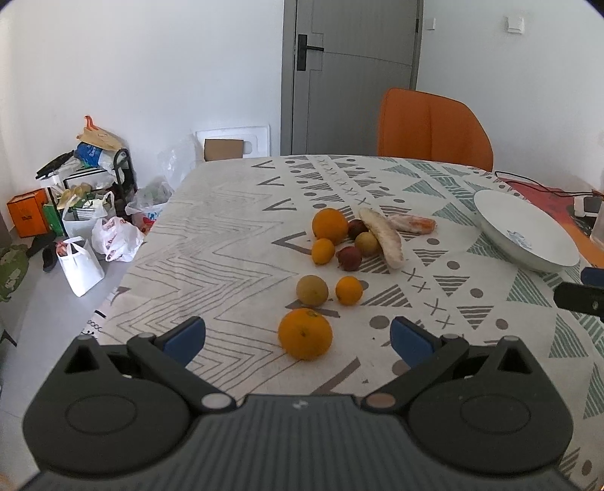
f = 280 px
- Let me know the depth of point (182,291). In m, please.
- That's 0.246 m.
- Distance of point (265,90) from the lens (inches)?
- Point (265,90) sits about 57.5 in away.
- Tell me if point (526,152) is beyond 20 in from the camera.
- Yes
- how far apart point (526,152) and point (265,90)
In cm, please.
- Straight line: 141.4 cm.
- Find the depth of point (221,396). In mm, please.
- That's 60 mm.
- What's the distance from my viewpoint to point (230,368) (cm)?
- 18.8 cm or so.
